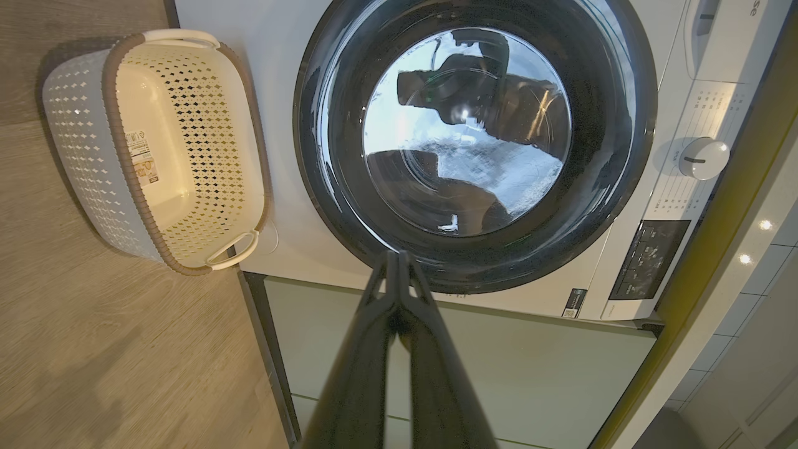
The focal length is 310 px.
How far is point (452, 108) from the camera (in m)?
0.44
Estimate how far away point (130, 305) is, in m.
0.46
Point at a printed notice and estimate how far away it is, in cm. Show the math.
Pixel: (137, 138)
Edges: (133, 132), (150, 183)
Size in pixels = √((150 − 133)² + (183 − 132)²) = 54 px
Physical size ≈ 7.8 cm
Distance = focal length × physical size / size in pixels = 310 × 7.8 / 54 = 44.8 cm
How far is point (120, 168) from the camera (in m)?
0.31
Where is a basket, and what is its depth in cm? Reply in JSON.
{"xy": [153, 119], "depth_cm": 46.6}
